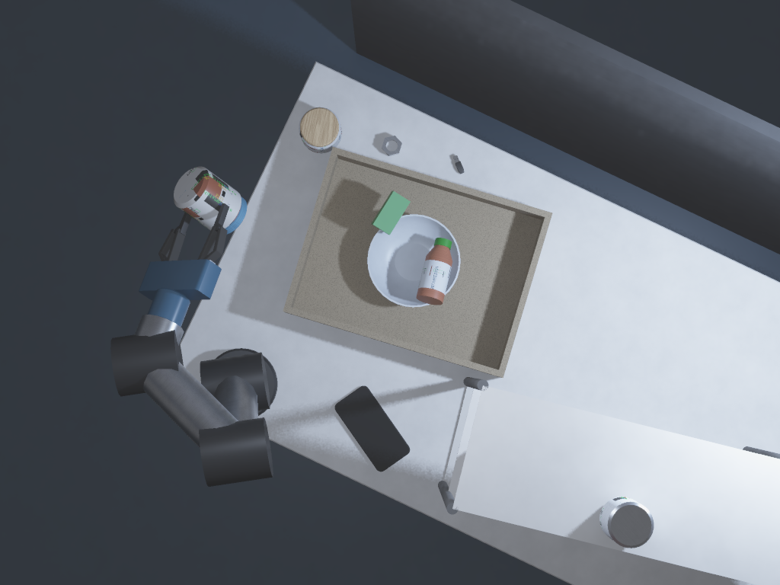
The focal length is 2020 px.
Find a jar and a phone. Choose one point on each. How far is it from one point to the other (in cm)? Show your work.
Jar: at (320, 129), depth: about 350.3 cm
Phone: at (372, 428), depth: about 357.2 cm
Difference across the image: about 53.0 cm
Depth difference = 357.2 - 350.3 = 6.9 cm
Straight-line distance = sqrt(difference across the image^2 + depth difference^2) = sqrt(53.0^2 + 6.9^2) = 53.4 cm
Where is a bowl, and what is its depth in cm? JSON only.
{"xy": [407, 257], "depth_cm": 358.4}
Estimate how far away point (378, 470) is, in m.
3.570
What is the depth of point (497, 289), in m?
3.585
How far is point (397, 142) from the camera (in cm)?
358.1
